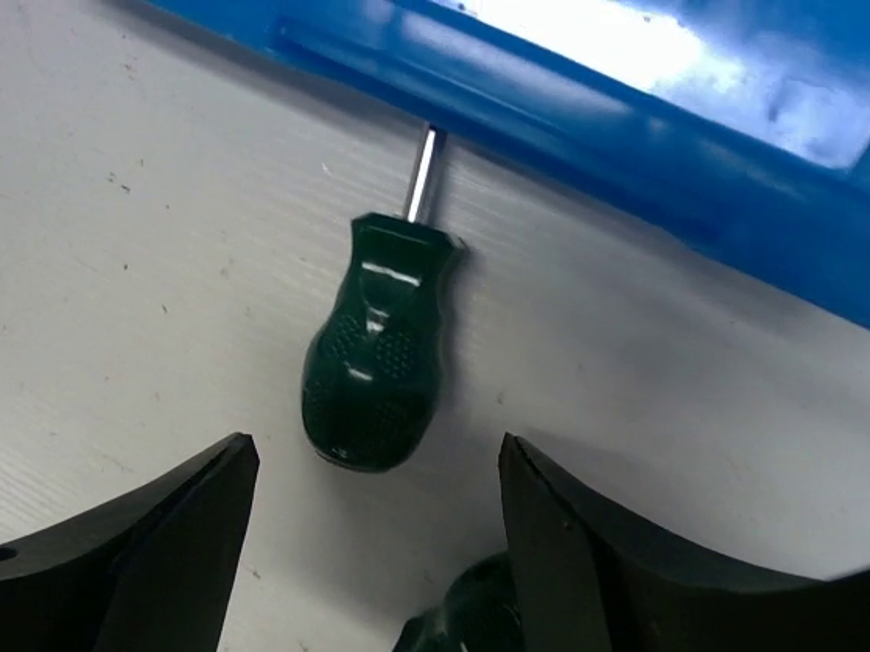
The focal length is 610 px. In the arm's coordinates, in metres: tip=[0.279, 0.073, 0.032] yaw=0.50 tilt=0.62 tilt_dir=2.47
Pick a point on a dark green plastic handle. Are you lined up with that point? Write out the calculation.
Dark green plastic handle: pixel (380, 366)
Going straight down, the gripper lands at: (376, 450)
Offset right in the picture ≈ 0.004 m
Offset up in the picture ≈ 0.023 m
Picture right, in the arm's axes = (cos(yaw), sin(yaw)) = (cos(0.50), sin(0.50)) = (0.878, 0.479)
Picture up, in the arm's axes = (-sin(yaw), cos(yaw)) = (-0.479, 0.878)
Move = offset right · picture right + offset up · picture up = 0.004 · (0.878, 0.479) + 0.023 · (-0.479, 0.878) = (-0.008, 0.022) m
Target = tip + move = (0.279, 0.073) + (-0.008, 0.022) = (0.271, 0.095) m
Length of the move = √((-0.008)² + 0.022²) = 0.023 m
Lined up (within 0.02 m)? 0.023 ≥ 0.02, so no
